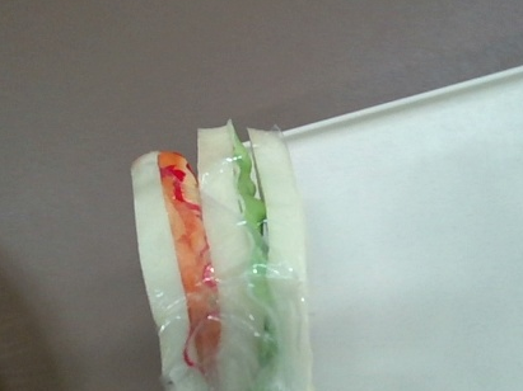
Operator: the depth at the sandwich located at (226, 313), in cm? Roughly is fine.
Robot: That's 12 cm.
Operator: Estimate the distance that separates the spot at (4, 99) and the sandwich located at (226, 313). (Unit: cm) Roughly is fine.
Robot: Around 29 cm.
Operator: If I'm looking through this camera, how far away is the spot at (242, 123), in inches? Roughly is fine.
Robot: 12 in, roughly.
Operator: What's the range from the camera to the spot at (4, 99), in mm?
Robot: The depth is 340 mm.
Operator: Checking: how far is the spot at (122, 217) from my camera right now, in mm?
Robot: I'd estimate 321 mm.
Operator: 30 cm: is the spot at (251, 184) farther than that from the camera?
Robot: No
